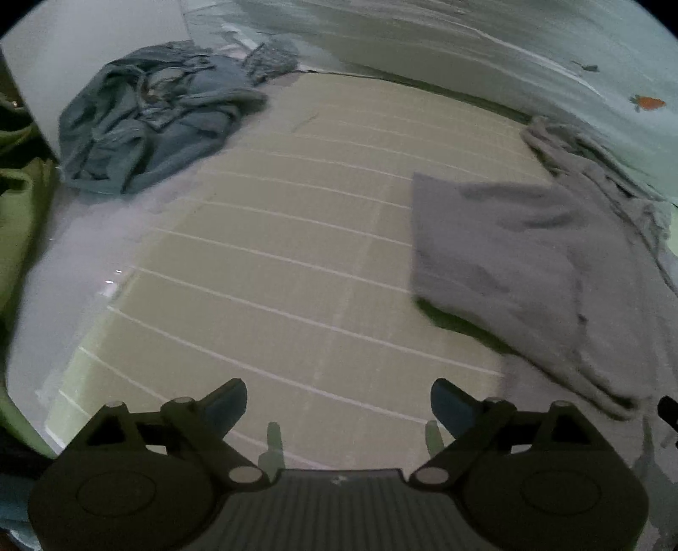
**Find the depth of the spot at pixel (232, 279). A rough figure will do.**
25 centimeters

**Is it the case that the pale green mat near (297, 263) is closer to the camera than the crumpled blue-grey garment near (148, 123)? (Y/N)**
Y

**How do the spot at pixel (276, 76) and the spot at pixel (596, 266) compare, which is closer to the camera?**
the spot at pixel (596, 266)

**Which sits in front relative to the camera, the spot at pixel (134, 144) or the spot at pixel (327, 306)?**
the spot at pixel (327, 306)

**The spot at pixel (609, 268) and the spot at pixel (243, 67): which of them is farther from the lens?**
the spot at pixel (243, 67)

